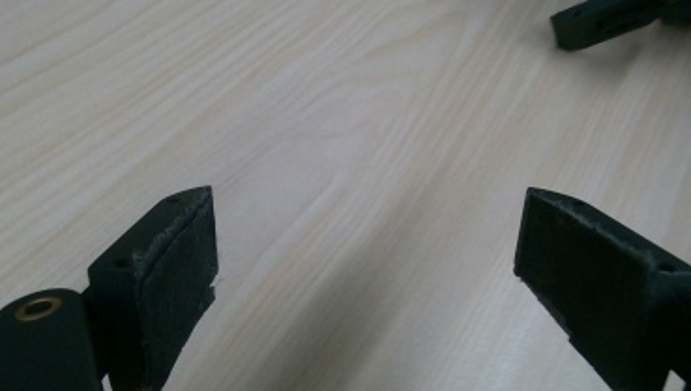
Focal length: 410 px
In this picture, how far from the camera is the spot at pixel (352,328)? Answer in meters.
0.141

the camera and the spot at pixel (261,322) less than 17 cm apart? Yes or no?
yes

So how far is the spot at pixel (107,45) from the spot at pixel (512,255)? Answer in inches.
7.6

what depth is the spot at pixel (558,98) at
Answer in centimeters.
20.3

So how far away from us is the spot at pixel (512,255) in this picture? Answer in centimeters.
16.2

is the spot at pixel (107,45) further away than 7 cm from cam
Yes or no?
yes

